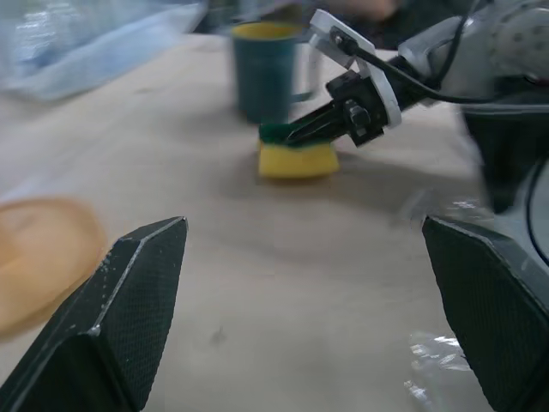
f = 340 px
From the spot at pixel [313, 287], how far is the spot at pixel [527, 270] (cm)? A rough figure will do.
16
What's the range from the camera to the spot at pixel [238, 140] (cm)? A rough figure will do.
36
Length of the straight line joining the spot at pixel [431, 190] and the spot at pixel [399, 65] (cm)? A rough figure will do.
11
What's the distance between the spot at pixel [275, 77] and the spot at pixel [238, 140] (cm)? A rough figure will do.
8
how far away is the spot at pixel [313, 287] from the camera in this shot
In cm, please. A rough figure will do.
22
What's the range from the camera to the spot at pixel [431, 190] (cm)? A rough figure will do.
29
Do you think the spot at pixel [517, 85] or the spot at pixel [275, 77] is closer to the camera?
spot at pixel [517, 85]
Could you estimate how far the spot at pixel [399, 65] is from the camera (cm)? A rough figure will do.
28
